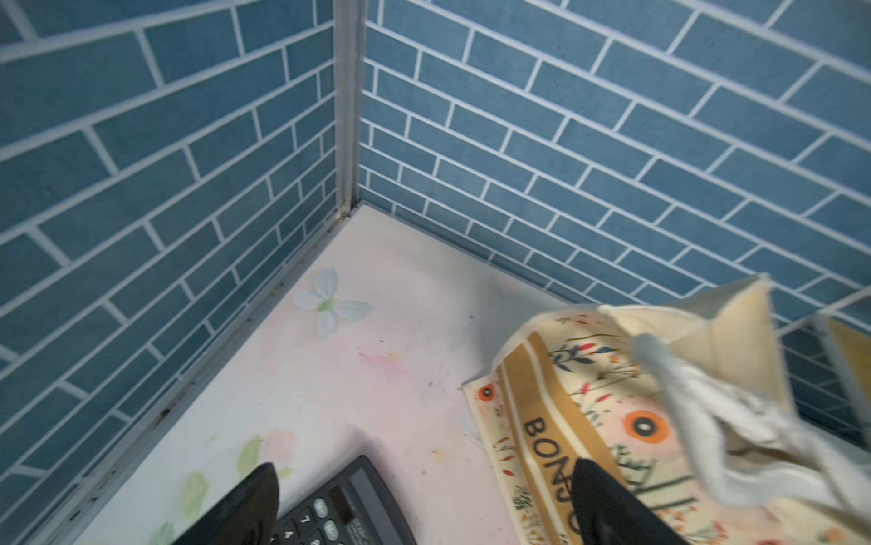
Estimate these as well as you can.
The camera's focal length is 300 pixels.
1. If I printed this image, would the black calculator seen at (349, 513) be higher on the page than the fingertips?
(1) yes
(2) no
2
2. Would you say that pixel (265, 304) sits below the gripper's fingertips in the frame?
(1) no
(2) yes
1
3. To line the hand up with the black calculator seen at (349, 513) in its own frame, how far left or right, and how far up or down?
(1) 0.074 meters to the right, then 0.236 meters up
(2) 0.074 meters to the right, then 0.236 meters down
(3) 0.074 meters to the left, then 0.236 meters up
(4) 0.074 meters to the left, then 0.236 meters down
4
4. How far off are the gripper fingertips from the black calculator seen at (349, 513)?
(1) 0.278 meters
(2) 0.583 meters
1
